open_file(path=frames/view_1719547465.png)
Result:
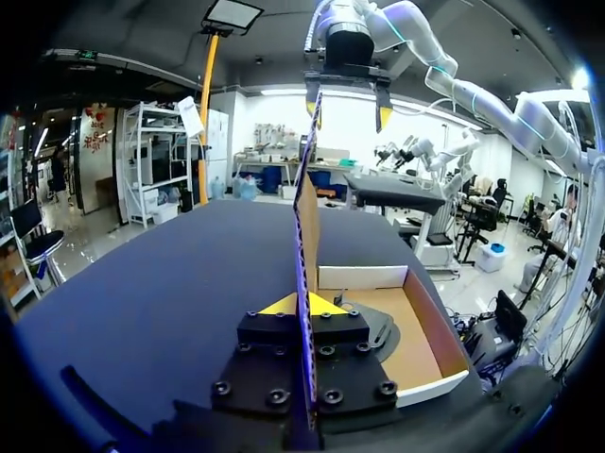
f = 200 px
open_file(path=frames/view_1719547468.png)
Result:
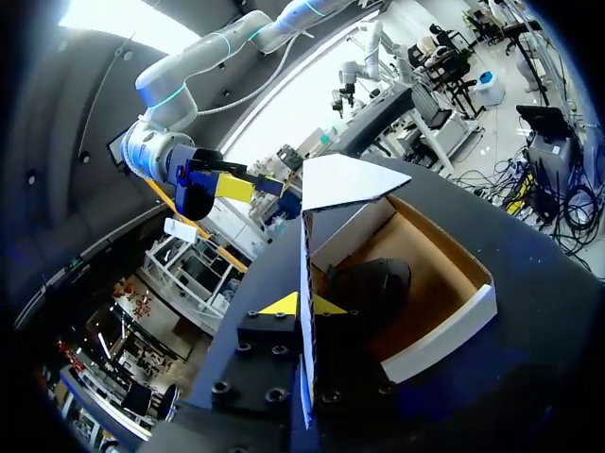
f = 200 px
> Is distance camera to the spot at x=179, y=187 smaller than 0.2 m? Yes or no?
No.
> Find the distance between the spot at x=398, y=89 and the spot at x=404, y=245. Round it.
1.92 m.
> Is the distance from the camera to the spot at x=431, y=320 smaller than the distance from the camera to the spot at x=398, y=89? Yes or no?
Yes.
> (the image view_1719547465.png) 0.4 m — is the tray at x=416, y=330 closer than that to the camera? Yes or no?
Yes.
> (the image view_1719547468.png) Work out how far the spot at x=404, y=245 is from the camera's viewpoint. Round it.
0.19 m.
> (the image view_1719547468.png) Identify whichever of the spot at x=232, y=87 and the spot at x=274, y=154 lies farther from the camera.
The spot at x=274, y=154.
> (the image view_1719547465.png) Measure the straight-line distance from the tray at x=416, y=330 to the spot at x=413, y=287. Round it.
0.07 m.
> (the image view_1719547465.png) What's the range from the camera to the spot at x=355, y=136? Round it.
4.42 m.
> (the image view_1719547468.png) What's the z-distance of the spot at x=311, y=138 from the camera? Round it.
4.44 m.
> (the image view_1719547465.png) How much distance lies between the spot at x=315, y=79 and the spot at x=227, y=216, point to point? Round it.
0.47 m.
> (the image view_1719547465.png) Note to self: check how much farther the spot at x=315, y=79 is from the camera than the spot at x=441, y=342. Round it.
0.10 m.
